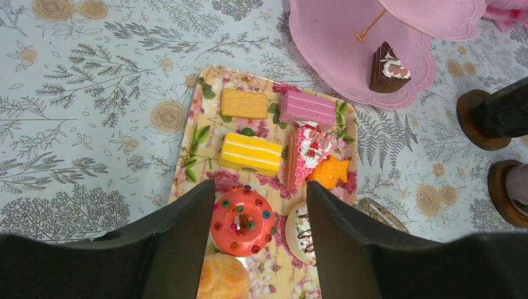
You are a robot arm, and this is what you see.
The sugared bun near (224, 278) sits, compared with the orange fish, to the left in the photo.
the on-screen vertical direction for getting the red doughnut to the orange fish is up
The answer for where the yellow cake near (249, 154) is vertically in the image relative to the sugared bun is up.
